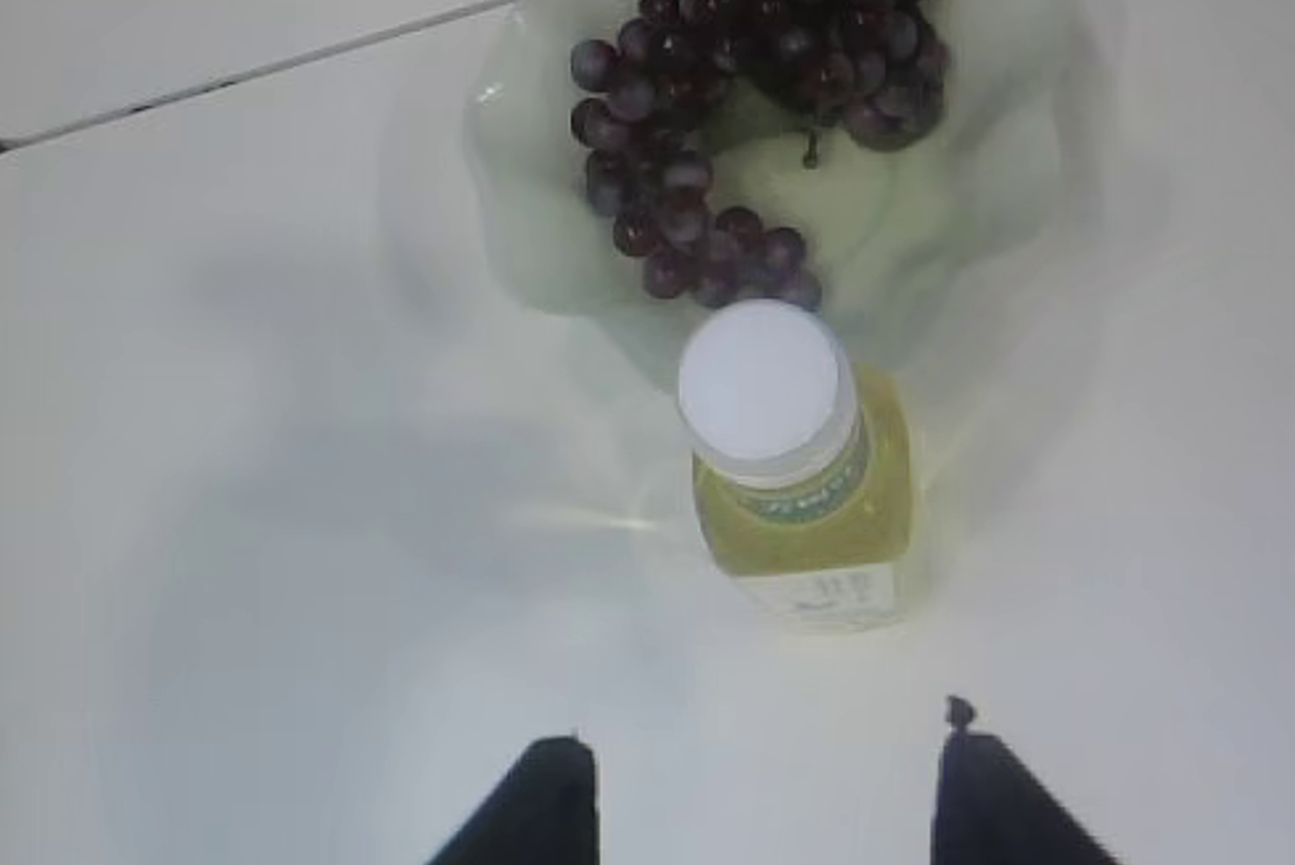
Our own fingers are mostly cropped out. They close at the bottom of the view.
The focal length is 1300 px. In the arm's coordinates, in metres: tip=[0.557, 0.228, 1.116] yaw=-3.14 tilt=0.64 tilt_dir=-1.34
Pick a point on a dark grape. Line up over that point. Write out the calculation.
Dark grape: at (593, 62)
Where the gripper would land: (911, 833)
Gap right in the image ≈ -0.110 m
Gap up in the image ≈ 0.276 m
Image right, in the arm's axes = (cos(yaw), sin(yaw)) = (cos(-3.14), sin(-3.14)) = (-1.000, -0.002)
Image up, in the arm's axes = (-sin(yaw), cos(yaw)) = (0.002, -1.000)
Move = gap right × image right + gap up × image up = -0.110 × (-1.000, -0.002) + 0.276 × (0.002, -1.000) = (0.111, -0.276) m
Goal = tip + move = (0.557, 0.228) + (0.111, -0.276) = (0.668, -0.048) m
Length of the move = √(0.111² + (-0.276)²) = 0.297 m
Lined up to begin with (within 0.02 m)? 0.297 ≥ 0.02, so no
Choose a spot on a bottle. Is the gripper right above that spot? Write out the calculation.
Bottle: at (799, 432)
Where the gripper would land: (911, 833)
Gap right in the image ≈ -0.015 m
Gap up in the image ≈ 0.085 m
Image right, in the arm's axes = (cos(yaw), sin(yaw)) = (cos(-3.14), sin(-3.14)) = (-1.000, -0.002)
Image up, in the arm's axes = (-sin(yaw), cos(yaw)) = (0.002, -1.000)
Move = gap right × image right + gap up × image up = -0.015 × (-1.000, -0.002) + 0.085 × (0.002, -1.000) = (0.015, -0.085) m
Goal = tip + move = (0.557, 0.228) + (0.015, -0.085) = (0.572, 0.143) m
Length of the move = √(0.015² + (-0.085)²) = 0.086 m
Lined up (within 0.02 m)? 0.086 ≥ 0.02, so no
